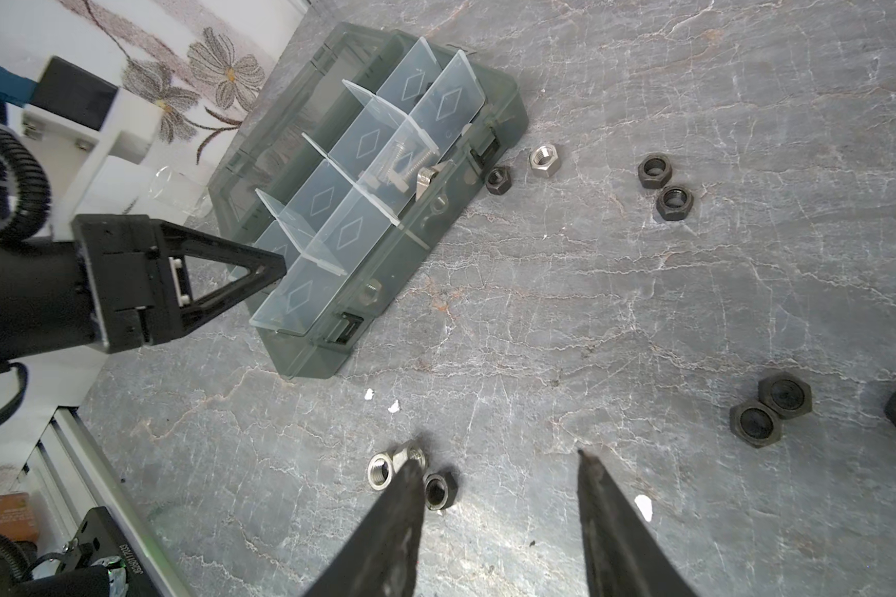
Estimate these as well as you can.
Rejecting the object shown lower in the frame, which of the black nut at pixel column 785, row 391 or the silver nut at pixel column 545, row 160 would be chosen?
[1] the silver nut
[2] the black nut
1
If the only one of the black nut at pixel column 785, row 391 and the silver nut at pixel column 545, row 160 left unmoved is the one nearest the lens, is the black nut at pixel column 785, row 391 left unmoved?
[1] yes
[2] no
1
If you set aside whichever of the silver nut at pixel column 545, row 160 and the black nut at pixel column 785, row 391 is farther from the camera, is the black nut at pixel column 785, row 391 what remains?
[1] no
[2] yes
2
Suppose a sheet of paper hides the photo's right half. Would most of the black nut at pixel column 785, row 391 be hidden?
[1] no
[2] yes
2
